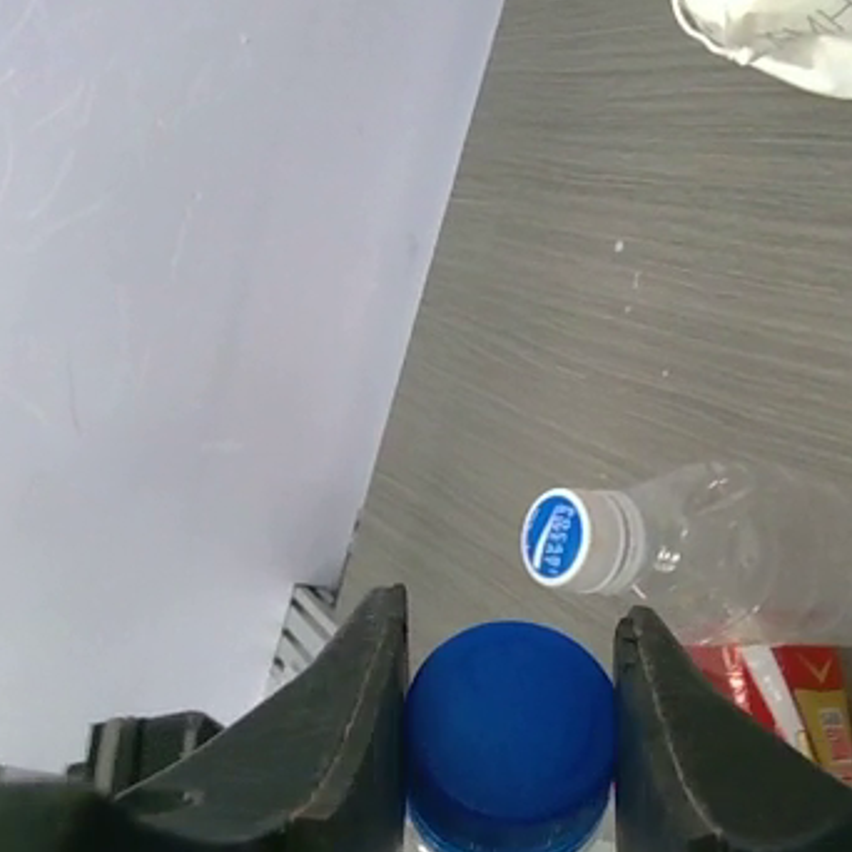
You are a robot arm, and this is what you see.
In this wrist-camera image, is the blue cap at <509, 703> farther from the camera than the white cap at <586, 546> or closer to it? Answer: closer
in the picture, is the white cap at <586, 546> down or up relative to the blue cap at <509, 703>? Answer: up
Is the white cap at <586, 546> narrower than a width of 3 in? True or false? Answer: true
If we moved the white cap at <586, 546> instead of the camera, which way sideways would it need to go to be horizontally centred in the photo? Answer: left
